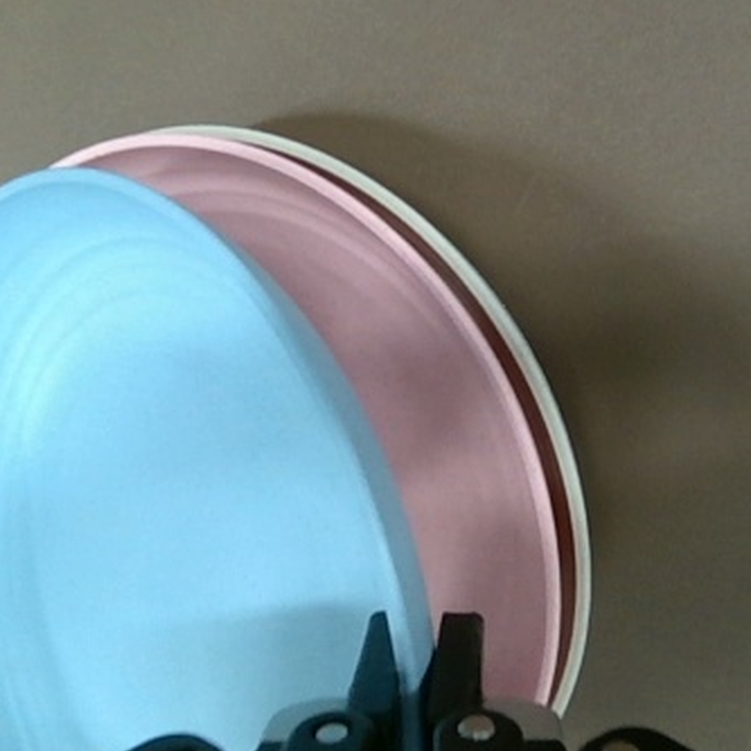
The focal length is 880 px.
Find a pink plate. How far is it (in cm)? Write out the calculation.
Pixel: (456, 398)
Edges: (193, 131), (588, 610)
Size in the image = √((588 − 193)² + (610 − 131)²) = 621 px
Physical size ≈ 14.8 cm
Depth = focal length × physical size ÷ size in the image = 880 × 14.8 ÷ 621 = 21.0 cm
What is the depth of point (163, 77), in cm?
23.3
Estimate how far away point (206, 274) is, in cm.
19.4
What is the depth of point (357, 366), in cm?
20.7
